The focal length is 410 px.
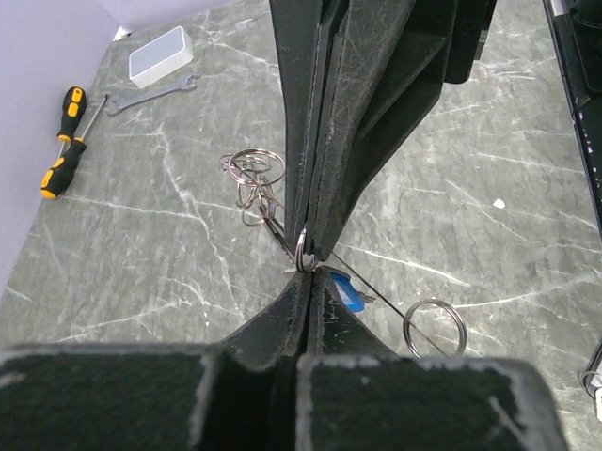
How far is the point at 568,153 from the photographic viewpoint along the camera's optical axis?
0.34 m

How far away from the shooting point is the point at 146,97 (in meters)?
0.65

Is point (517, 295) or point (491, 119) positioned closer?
point (517, 295)

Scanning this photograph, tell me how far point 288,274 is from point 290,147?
30.0 cm

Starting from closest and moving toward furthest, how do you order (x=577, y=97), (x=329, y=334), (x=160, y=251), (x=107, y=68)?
(x=329, y=334) → (x=577, y=97) → (x=160, y=251) → (x=107, y=68)

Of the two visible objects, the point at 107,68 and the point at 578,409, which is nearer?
the point at 578,409

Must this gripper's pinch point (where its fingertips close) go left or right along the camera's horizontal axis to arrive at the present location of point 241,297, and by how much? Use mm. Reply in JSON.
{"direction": "left", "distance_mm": 66}

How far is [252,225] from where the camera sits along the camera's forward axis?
1.491ft

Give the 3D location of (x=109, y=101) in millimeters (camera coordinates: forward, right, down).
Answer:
(687, -312, -204)

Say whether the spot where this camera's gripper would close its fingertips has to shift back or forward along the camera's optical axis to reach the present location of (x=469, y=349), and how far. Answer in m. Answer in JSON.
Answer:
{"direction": "forward", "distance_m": 0.162}

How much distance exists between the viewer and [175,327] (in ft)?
1.43

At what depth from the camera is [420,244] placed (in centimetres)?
36.5

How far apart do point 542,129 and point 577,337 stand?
0.635 feet

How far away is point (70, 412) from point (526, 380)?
0.04 m

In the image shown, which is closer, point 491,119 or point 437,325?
point 437,325

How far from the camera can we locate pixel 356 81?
102 millimetres

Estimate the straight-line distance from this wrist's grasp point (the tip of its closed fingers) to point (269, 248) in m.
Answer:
0.28

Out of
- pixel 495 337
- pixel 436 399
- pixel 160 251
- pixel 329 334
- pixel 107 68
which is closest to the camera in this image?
pixel 436 399

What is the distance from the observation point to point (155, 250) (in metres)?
0.50

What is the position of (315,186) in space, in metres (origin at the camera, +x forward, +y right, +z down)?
(0.117, 0.004, -0.011)

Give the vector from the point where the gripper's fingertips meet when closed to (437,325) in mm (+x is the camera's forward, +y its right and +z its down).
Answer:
(180, 108, 65)

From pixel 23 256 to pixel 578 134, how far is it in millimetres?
702

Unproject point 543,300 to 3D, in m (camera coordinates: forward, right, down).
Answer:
(0.304, 0.191, 0.059)

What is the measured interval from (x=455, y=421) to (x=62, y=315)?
1.891 feet

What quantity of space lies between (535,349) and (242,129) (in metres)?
0.41

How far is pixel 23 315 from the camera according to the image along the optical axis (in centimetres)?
54.0

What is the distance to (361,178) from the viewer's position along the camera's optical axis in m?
0.13
